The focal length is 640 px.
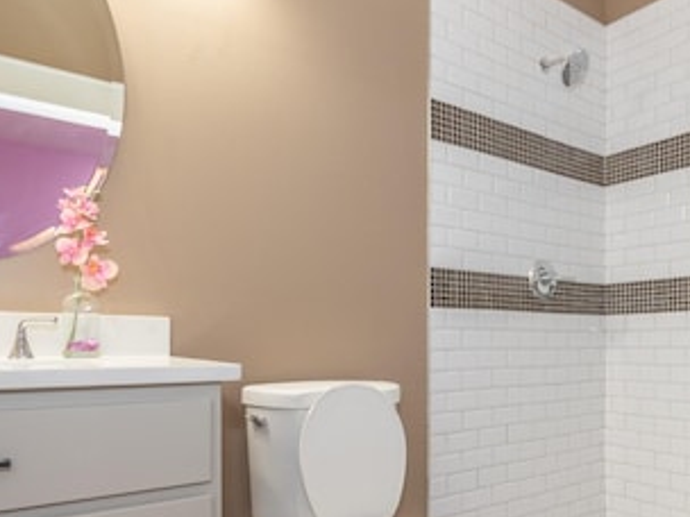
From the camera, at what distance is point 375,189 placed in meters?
2.20

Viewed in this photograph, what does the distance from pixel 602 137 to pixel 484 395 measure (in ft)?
4.39

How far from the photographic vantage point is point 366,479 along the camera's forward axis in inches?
68.9

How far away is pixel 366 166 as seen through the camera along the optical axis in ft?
7.19

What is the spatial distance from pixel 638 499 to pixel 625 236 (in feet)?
3.79

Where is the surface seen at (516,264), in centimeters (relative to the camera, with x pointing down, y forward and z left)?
(2, 248, -69)

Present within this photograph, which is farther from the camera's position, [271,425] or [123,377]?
[271,425]

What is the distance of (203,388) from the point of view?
136 cm

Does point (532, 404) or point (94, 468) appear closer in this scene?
point (94, 468)

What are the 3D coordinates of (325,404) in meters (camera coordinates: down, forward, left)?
(0.40, 1.73, 0.04)

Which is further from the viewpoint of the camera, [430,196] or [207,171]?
[430,196]

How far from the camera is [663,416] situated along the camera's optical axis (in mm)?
2385

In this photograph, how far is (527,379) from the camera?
245cm

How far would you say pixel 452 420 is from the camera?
226 cm

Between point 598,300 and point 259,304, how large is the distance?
1543 millimetres

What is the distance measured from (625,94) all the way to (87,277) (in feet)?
7.37

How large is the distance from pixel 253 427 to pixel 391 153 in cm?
101

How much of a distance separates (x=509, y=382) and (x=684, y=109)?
4.34 feet

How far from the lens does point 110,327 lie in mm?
1737

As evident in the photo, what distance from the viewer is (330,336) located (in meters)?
2.06

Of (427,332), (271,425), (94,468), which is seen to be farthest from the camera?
(427,332)

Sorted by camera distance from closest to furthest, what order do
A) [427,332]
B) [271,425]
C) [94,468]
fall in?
[94,468]
[271,425]
[427,332]

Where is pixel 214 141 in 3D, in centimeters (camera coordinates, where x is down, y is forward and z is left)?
(-31, 196, 34)
